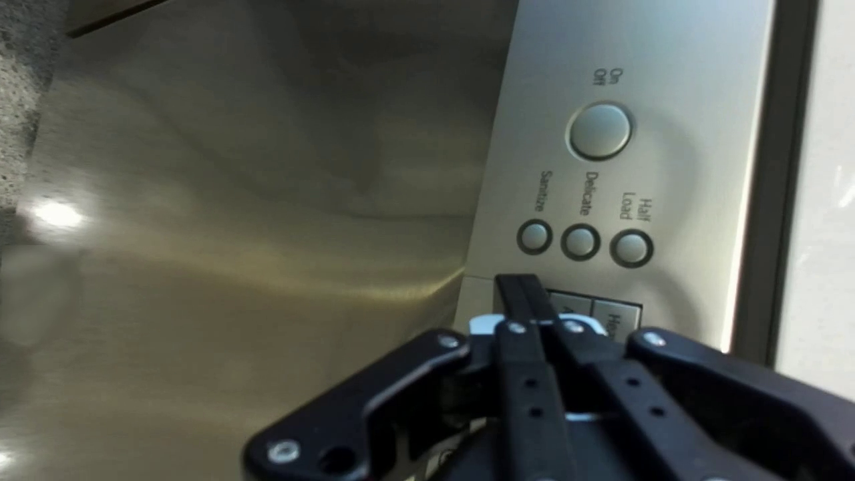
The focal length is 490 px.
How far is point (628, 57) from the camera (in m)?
0.180
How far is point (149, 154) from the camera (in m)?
0.420
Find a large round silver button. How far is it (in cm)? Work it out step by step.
Position in the image: (600, 131)
Edges: (569, 131), (631, 131)
Size in the image = 631 - 569 = 62 px
True size ~ 2.1 cm
Depth = focal length * true size / size in the image = 490 * 2.1 / 62 = 16.6 cm
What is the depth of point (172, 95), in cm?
41.1
